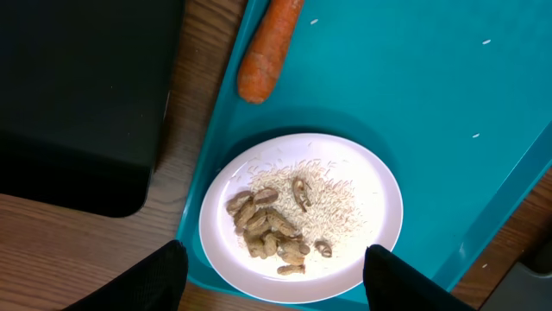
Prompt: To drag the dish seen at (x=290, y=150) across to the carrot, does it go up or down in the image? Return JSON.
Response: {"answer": "up"}

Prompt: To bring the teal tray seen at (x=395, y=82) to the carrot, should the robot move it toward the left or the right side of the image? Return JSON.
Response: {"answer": "left"}

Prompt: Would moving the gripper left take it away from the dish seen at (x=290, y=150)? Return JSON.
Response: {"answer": true}

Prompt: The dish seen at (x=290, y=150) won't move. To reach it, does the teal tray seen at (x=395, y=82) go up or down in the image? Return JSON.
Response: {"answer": "down"}

